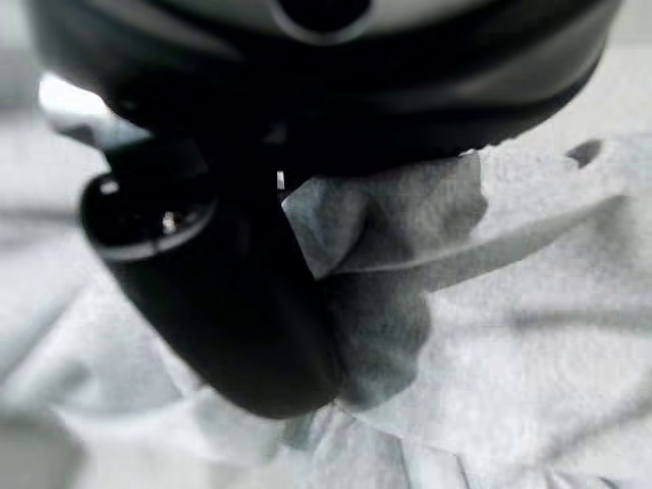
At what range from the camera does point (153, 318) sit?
0.243 feet

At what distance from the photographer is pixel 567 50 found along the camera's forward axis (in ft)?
0.257

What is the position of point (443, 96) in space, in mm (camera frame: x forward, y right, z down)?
(76, 29, -39)

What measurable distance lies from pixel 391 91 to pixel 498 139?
48mm

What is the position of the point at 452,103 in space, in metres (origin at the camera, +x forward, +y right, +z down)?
(0.078, 0.032, -0.038)

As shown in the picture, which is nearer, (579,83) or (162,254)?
(162,254)

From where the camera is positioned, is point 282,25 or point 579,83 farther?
point 579,83

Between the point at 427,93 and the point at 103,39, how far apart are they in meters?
0.071

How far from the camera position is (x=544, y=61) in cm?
7.8

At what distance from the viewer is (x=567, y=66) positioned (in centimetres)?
8.3

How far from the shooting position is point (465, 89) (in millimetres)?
76

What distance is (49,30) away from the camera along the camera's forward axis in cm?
6.4

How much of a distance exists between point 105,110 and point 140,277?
3.8 centimetres

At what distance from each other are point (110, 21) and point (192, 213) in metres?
0.040

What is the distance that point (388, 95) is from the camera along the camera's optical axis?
74 mm

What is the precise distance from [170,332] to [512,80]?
10.7cm

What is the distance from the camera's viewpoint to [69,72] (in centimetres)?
6.8

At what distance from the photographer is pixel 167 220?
67 millimetres

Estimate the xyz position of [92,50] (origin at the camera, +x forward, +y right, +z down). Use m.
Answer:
(0.064, -0.049, -0.043)

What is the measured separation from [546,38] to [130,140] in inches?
3.89
